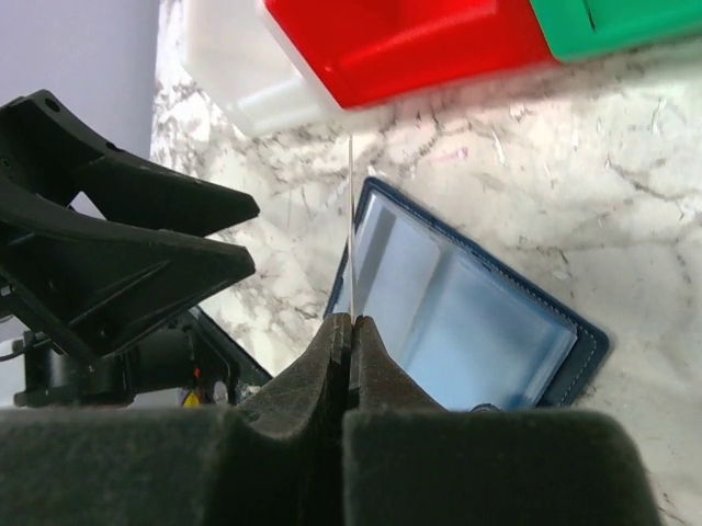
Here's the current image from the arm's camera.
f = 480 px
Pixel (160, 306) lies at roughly 21.7 centimetres from the camera.
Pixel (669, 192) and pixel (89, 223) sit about 21.6 centimetres from each other.
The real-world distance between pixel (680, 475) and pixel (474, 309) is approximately 9.7 centimetres.
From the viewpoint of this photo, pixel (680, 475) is 15.5 centimetres away.
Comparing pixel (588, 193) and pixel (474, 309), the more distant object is pixel (474, 309).
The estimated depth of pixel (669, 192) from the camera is 15.8 centimetres.
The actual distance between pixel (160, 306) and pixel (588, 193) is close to 18.7 centimetres.
